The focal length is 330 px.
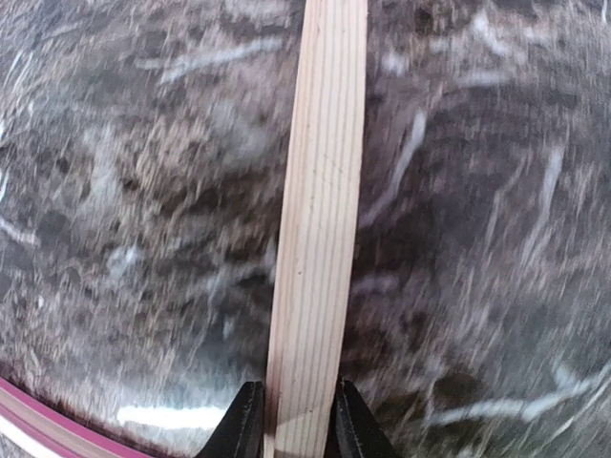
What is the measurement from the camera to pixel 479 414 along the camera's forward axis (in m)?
0.089

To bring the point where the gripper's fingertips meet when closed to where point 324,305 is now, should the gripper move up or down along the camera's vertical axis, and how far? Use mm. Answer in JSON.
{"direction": "up", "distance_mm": 34}

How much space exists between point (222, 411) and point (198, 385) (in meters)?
0.013

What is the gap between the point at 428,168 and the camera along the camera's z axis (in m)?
0.094

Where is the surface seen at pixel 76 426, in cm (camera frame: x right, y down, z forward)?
(-10.2, 9.2, 10.9)

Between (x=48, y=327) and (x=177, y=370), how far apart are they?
70mm

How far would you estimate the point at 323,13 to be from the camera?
0.256 feet

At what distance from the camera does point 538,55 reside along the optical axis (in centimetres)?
8.9

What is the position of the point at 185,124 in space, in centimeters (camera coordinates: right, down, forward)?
(-3.9, -3.7, 10.6)

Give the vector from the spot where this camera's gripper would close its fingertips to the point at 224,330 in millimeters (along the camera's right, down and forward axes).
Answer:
(-24, -19, 8)

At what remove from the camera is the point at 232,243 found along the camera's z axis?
102 millimetres

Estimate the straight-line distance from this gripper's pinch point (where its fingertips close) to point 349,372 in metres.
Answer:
0.018

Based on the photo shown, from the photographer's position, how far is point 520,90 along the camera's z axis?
0.090 metres

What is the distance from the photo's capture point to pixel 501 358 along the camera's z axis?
89 mm

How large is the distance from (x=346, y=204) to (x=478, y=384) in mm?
77

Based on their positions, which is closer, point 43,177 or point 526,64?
point 526,64

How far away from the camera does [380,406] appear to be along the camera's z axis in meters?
0.094

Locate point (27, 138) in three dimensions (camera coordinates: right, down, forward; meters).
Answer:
(-0.132, -0.045, 0.118)

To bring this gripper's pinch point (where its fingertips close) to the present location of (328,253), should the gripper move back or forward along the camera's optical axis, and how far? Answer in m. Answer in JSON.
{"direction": "back", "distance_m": 0.019}

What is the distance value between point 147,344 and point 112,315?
0.061 feet

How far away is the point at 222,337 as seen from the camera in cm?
10.2

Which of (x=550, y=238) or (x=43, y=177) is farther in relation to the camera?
(x=43, y=177)

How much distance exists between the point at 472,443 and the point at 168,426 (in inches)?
4.47

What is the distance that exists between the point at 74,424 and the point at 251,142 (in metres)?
0.149
